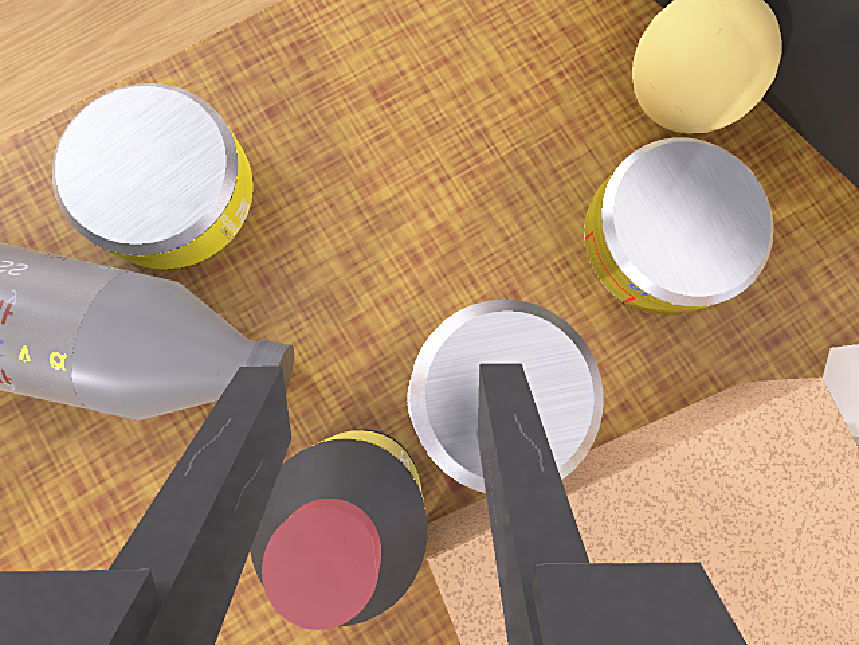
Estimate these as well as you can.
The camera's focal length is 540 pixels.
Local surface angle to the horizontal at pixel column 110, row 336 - 2 degrees
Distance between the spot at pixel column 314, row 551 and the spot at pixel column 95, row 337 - 13.3 cm
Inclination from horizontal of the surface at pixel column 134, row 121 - 0 degrees
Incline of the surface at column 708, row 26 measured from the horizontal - 25 degrees
